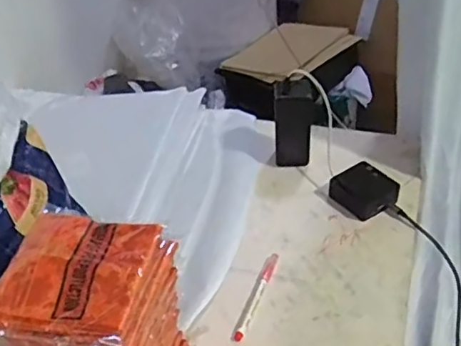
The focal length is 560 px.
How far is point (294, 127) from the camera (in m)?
0.84
